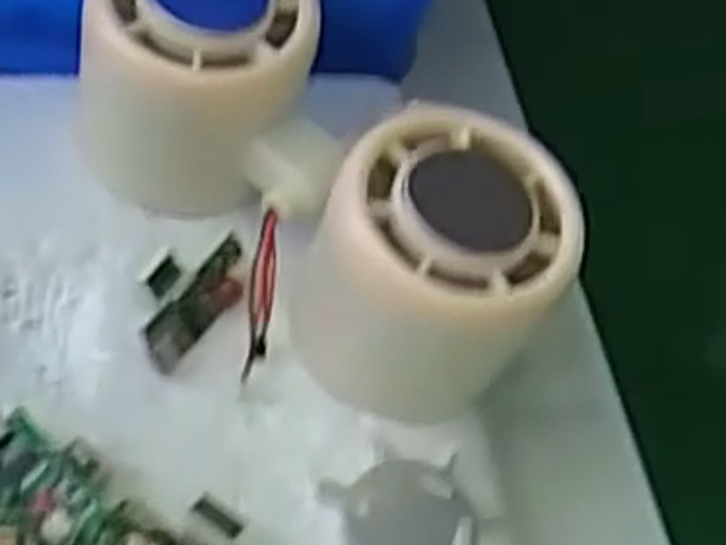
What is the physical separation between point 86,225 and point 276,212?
0.050 meters

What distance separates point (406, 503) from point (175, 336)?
67 millimetres

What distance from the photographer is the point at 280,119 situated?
322mm

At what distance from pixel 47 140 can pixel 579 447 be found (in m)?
0.158

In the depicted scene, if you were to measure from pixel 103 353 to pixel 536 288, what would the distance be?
0.104 meters

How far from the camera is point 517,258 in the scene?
29.3cm

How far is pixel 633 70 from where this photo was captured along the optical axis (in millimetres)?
1470

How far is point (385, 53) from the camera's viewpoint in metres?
0.403

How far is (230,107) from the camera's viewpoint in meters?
0.309

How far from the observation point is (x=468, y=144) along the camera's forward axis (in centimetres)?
30.5

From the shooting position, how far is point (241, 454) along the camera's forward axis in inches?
12.14

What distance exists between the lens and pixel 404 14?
1.279ft

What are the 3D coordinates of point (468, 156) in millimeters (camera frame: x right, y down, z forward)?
(23, -26, 299)

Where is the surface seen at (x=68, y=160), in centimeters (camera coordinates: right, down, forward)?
(-7.5, -2.9, 33.5)

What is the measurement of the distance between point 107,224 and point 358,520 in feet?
0.319

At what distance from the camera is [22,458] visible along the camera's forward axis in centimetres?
29.1

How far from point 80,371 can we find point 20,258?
0.034 meters

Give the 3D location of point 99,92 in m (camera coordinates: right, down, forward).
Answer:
(-0.063, -0.043, 0.313)
